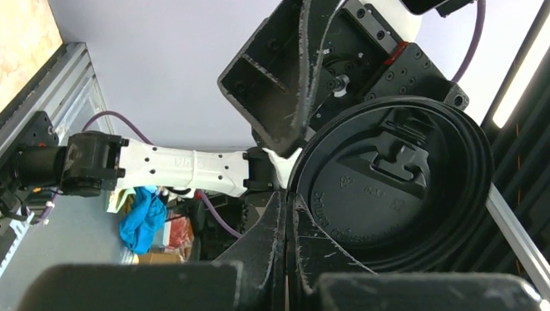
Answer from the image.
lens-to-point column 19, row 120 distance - 21 inches.
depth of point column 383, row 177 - 6 inches.
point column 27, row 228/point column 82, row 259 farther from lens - Point column 82, row 259.
